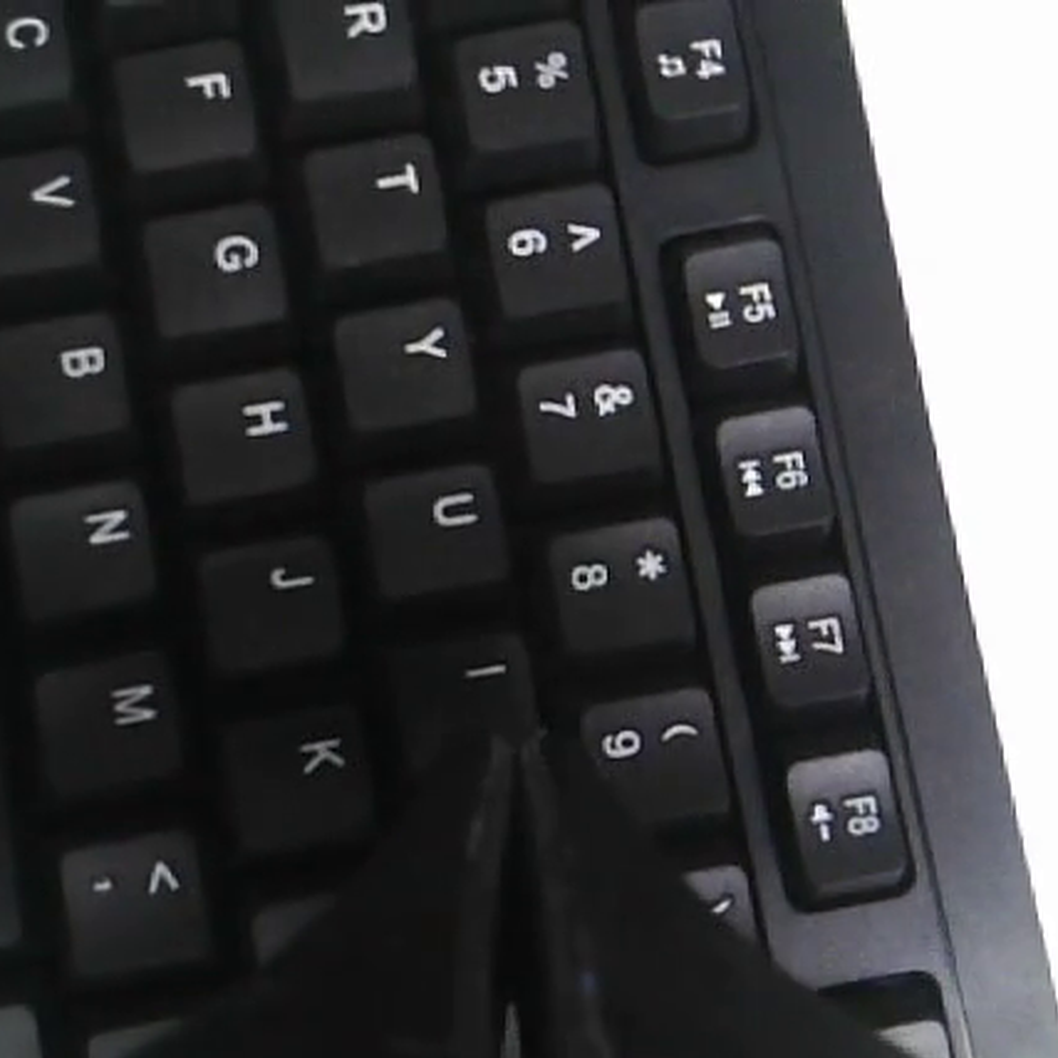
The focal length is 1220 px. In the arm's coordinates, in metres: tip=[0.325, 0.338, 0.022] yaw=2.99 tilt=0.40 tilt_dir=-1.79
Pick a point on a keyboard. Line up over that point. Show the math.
Keyboard: pixel (348, 385)
Where the gripper would land: (509, 867)
Offset right in the image ~ -0.019 m
Offset up in the image ~ 0.051 m
Image right, in the arm's axes = (cos(yaw), sin(yaw)) = (cos(2.99), sin(2.99)) = (-0.989, 0.151)
Image up, in the arm's axes = (-sin(yaw), cos(yaw)) = (-0.151, -0.989)
Move = offset right * image right + offset up * image up = -0.019 * (-0.989, 0.151) + 0.051 * (-0.151, -0.989) = (0.011, -0.053) m
Target = tip + move = (0.325, 0.338) + (0.011, -0.053) = (0.336, 0.285) m
Distance to move = sqrt(0.011**2 + (-0.053)**2) = 0.054 m
Lined up before moving (within 0.02 m)? 0.054 >= 0.02, so no
